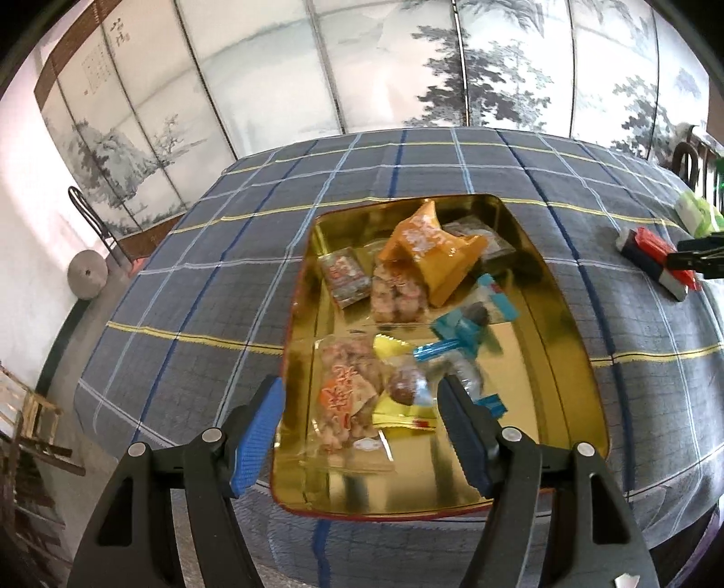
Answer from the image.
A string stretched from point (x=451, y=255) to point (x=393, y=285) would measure 5.0 cm.
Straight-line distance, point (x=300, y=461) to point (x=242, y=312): 16.2 cm.
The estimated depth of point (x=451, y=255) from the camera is 19.8 cm.
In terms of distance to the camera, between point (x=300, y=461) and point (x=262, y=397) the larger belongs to point (x=300, y=461).
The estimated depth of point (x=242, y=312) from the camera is 25.7 cm.
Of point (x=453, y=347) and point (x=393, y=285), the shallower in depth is point (x=453, y=347).
